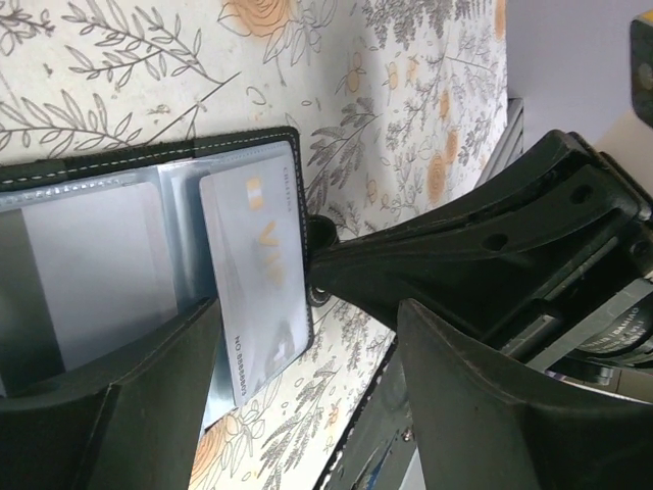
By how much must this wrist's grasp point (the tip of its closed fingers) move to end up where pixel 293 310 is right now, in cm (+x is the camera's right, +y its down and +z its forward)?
(-0.9, 0.8, 3.9)

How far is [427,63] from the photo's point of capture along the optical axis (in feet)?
0.986

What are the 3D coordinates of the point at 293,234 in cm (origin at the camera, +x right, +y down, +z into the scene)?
(-1.4, -0.4, 18.1)

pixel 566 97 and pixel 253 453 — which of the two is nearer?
pixel 253 453

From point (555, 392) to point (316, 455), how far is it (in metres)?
0.198

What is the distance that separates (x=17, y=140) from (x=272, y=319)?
0.106m

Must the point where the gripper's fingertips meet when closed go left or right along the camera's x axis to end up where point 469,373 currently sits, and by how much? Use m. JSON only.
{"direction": "right", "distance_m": 0.033}

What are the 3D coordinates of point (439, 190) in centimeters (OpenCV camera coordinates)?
(9.0, -4.4, 35.4)

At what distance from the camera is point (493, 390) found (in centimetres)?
7.3

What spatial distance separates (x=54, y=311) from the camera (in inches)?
4.13

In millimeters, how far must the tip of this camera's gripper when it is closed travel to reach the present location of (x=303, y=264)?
44

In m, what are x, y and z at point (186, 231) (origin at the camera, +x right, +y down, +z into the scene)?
(-0.043, -0.004, 0.134)

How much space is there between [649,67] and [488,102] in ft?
0.981

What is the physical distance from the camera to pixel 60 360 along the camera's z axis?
107 mm

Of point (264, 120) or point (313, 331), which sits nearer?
point (264, 120)

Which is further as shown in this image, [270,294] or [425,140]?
[425,140]

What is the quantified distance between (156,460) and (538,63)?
0.601m

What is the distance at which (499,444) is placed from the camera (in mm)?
70

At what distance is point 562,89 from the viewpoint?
54.7 cm

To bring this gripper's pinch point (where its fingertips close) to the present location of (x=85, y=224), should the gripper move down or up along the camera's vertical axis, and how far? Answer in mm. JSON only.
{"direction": "up", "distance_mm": 26}

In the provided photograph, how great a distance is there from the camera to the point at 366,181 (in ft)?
0.821

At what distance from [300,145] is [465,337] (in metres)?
0.116

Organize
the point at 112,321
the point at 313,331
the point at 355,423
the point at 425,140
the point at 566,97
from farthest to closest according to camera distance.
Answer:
1. the point at 566,97
2. the point at 425,140
3. the point at 355,423
4. the point at 313,331
5. the point at 112,321

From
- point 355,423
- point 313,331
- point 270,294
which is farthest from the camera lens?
point 355,423

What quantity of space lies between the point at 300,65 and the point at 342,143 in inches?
1.88

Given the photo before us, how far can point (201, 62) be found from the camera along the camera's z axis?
0.471 feet

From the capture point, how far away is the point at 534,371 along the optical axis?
0.284 ft
